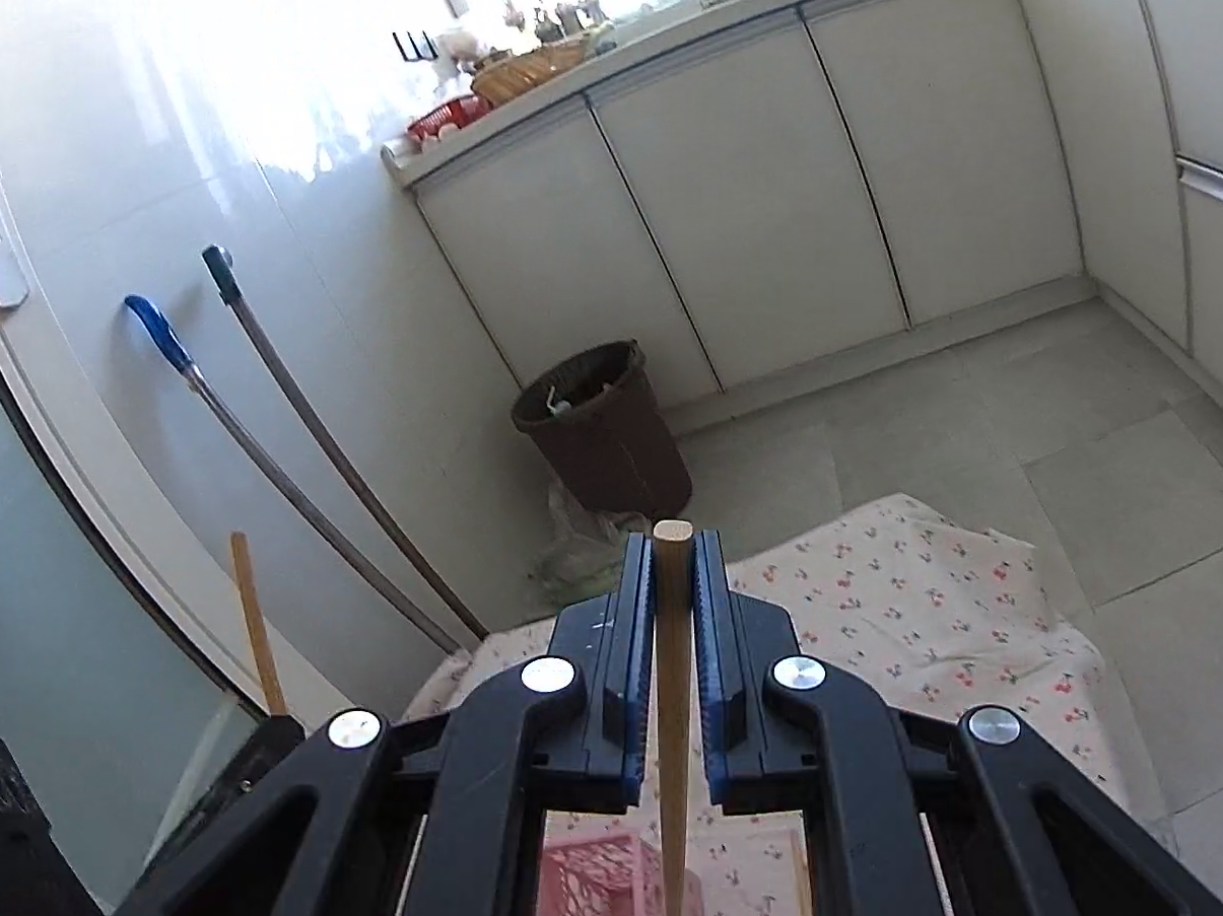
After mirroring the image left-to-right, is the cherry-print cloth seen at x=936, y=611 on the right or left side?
left
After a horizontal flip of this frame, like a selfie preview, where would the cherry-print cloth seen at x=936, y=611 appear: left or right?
left
